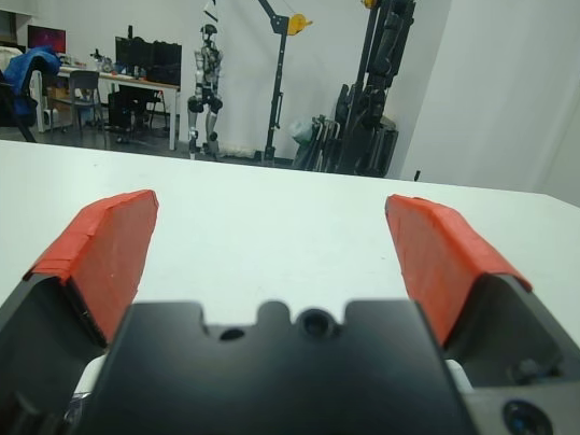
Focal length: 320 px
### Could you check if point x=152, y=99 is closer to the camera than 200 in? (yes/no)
yes

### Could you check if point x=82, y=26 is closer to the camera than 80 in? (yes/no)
no

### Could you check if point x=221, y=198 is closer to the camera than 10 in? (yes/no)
no

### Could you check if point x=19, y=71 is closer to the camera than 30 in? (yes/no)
no

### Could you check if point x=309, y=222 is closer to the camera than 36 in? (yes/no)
yes

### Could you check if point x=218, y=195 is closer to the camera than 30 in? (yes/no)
yes

